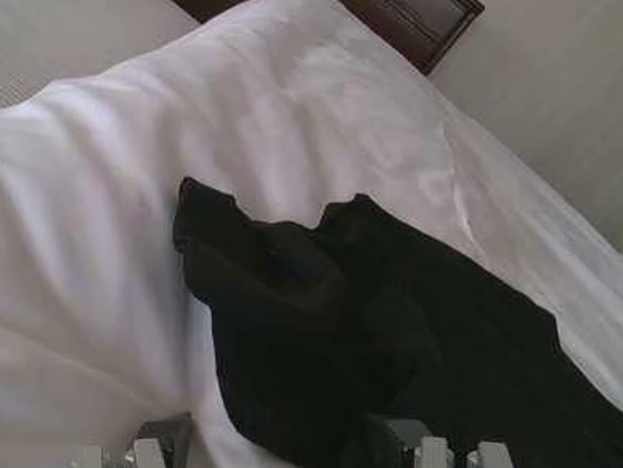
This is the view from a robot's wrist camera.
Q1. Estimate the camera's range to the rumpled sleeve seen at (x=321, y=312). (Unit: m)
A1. 0.244

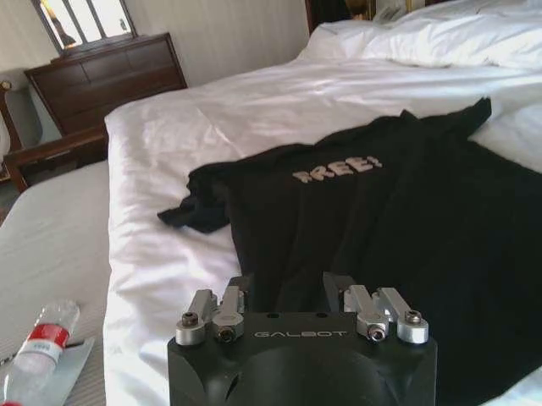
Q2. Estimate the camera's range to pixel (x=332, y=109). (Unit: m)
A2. 0.919

